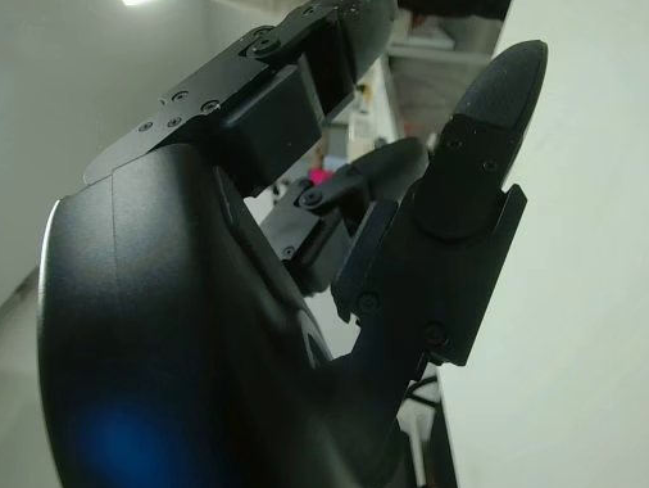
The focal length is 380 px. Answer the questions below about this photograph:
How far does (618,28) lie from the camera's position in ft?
0.974

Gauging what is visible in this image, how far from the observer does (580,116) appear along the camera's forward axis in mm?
342

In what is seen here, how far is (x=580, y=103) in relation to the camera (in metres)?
0.343

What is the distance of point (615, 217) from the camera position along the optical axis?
0.292 meters

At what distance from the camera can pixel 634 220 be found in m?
0.272

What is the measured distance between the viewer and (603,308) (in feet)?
0.975

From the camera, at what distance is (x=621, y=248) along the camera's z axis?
0.282 metres

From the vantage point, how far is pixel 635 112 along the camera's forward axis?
27.6 cm

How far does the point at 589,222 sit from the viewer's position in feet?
1.055
